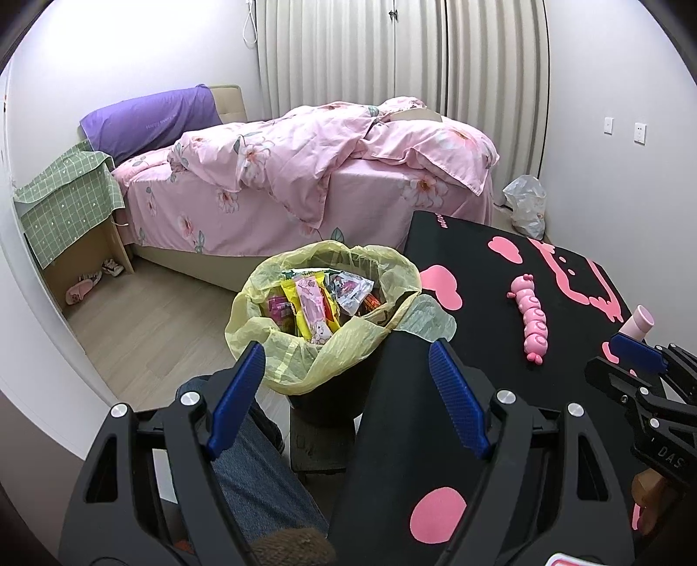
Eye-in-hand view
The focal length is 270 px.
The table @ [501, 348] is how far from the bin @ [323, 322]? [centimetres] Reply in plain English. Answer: Approximately 22.3 centimeters.
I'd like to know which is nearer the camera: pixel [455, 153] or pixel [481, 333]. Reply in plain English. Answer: Pixel [481, 333] sits closer.
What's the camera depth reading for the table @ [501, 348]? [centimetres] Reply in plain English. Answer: It's 26.3 centimeters away.
